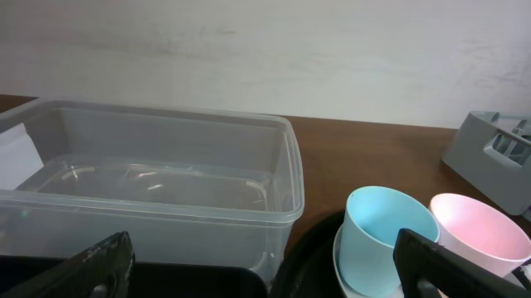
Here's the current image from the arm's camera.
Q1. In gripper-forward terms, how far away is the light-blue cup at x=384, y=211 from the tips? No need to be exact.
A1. 6 in.

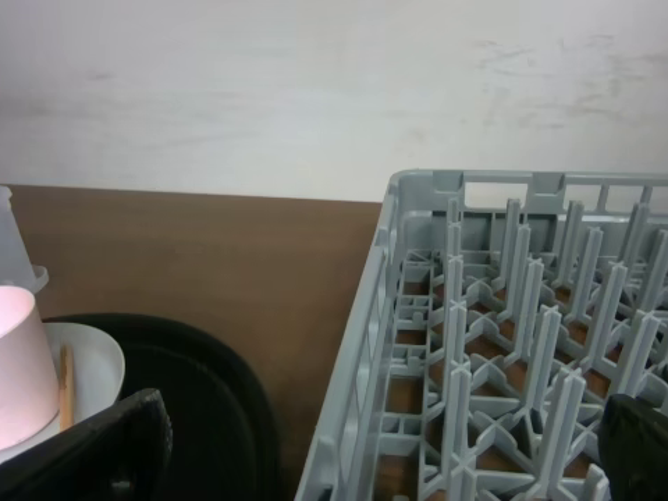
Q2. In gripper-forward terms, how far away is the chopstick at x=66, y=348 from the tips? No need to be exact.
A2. 9 in.

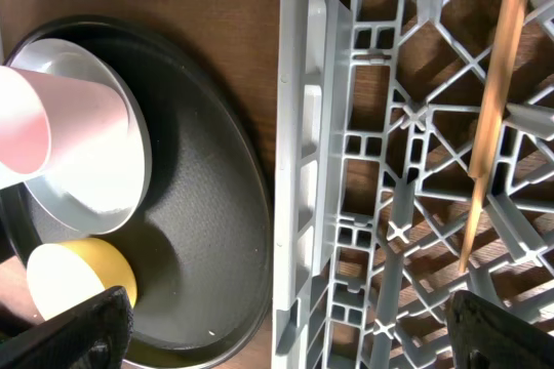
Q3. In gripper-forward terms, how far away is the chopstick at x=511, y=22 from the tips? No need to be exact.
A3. 5 in.

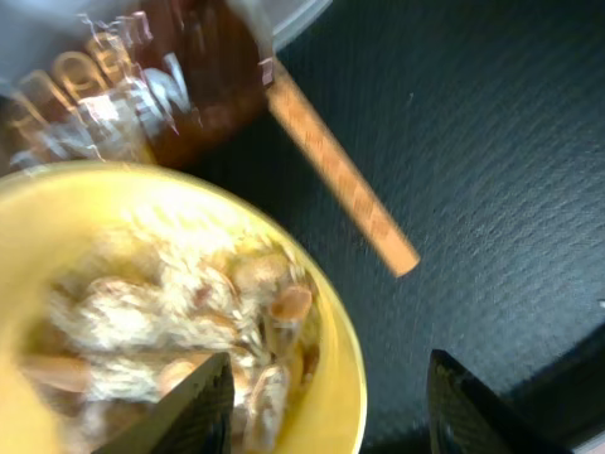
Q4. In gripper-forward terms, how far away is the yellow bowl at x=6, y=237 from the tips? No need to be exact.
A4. 1 in.

